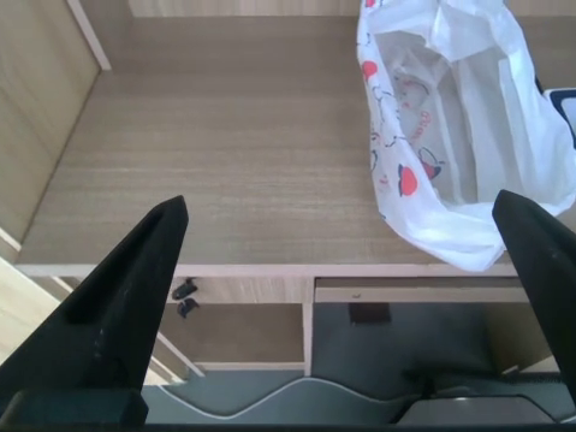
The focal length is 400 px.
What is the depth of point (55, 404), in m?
0.06
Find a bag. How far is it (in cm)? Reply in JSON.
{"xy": [471, 136], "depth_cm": 49.4}
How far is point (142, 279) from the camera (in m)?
0.09
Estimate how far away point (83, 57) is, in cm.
54.3
